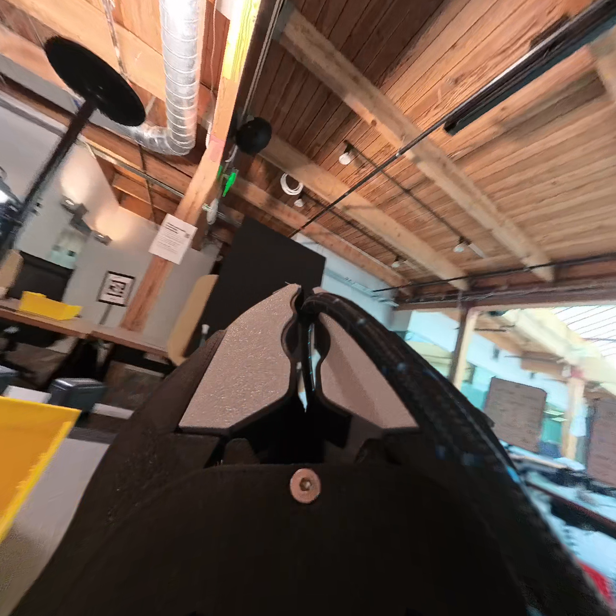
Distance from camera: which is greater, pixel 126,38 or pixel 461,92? pixel 126,38
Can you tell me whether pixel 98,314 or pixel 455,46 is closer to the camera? pixel 455,46
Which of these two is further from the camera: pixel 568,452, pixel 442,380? pixel 568,452
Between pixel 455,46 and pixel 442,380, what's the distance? 2.86 m
